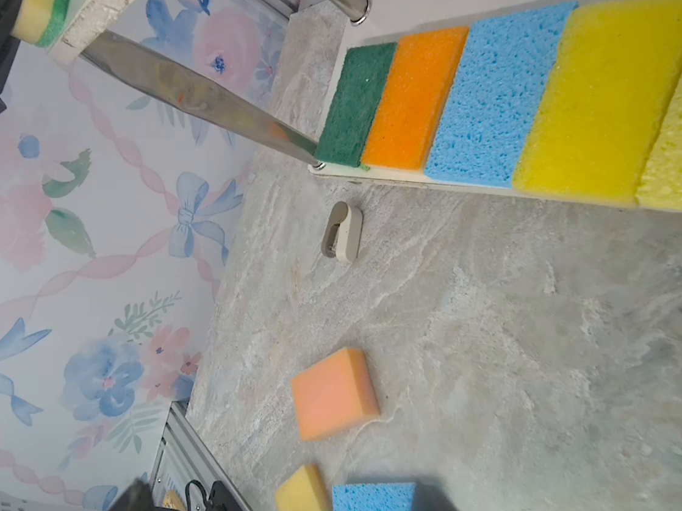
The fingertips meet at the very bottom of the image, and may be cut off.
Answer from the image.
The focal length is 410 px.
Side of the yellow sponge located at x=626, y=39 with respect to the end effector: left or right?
Right!

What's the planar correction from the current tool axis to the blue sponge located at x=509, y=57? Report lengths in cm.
Go 17 cm right and 8 cm up.

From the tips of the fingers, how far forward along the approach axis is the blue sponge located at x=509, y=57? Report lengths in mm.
279 mm forward.

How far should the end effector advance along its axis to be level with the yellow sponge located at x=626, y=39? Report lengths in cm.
Around 22 cm to go.

